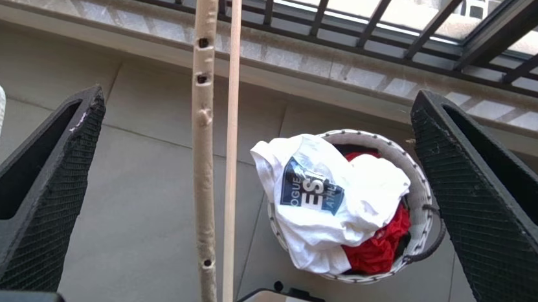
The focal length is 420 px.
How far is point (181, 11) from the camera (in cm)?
116.7
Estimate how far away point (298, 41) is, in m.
1.158
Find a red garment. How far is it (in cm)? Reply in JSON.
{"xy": [372, 255], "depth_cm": 92.6}
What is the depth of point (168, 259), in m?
1.281
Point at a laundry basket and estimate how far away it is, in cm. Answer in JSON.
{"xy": [424, 211], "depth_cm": 96.9}
